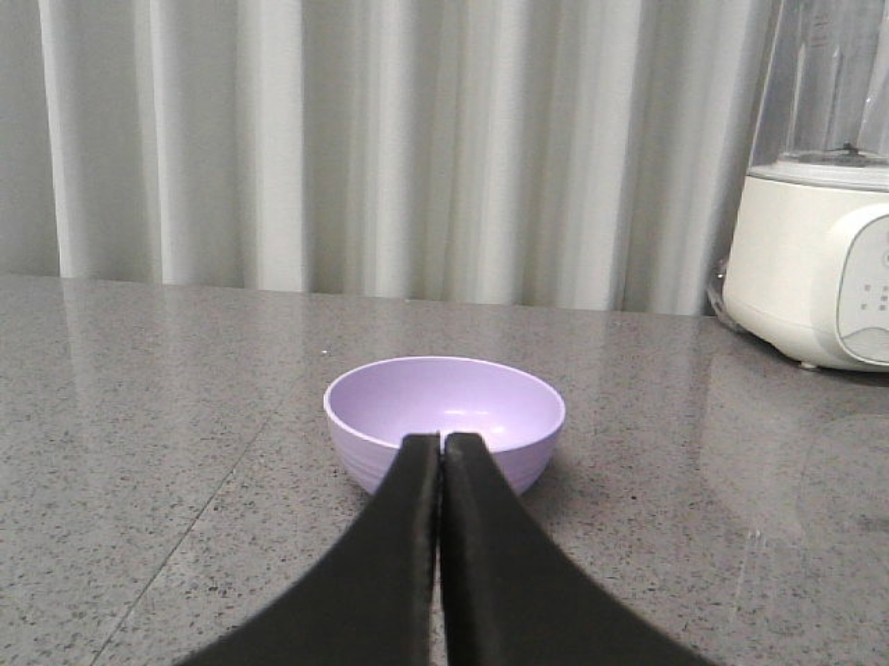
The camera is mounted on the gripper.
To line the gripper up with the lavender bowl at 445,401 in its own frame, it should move 0.3 centimetres to the right and 13.9 centimetres down.
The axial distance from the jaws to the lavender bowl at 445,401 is 28.4 centimetres.
